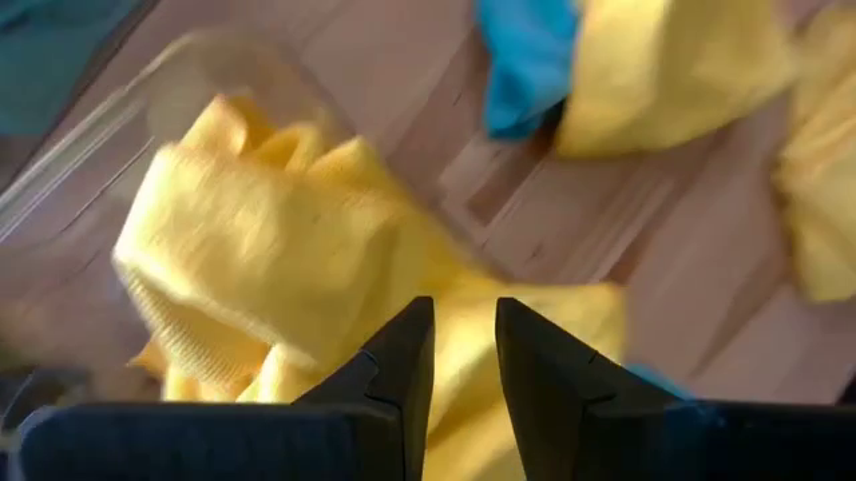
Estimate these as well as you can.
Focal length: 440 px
> Quick question: if the gripper goes left, does it move toward the teal microfiber towel near (x=55, y=31)?
yep
> To get to the teal microfiber towel near (x=55, y=31), must the yellow microfiber towel near (x=682, y=60) move right or left in the picture?
left
> Assess: does a 200 millimetres forward motion of the gripper leave the fingertips short of the teal microfiber towel near (x=55, y=31)?
nope
> Quick one: down or up in the image to get the gripper clear of the teal microfiber towel near (x=55, y=31)?
down
